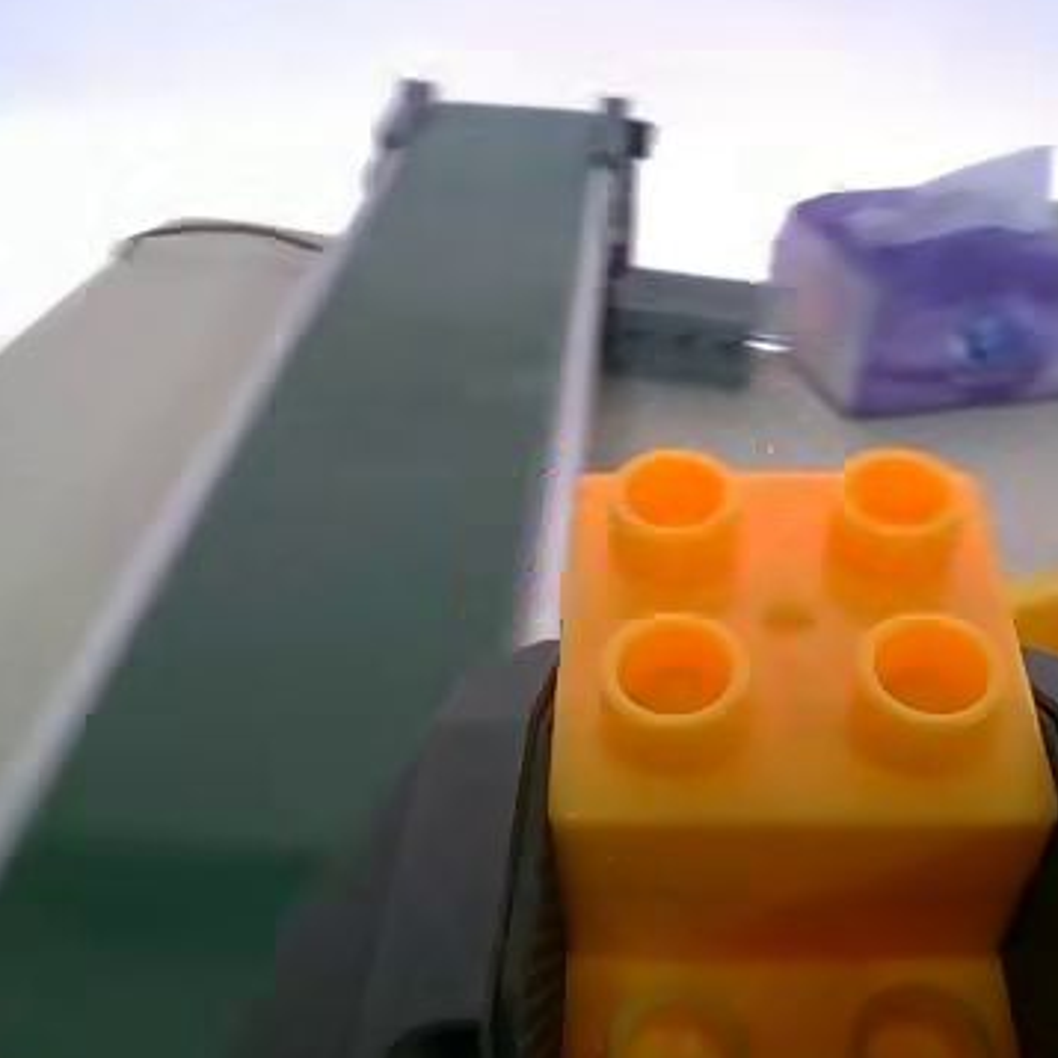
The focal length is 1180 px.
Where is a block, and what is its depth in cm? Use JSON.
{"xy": [795, 766], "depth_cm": 7.4}
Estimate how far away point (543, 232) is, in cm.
45.2
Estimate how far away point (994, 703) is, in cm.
7.2
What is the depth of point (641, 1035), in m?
0.08
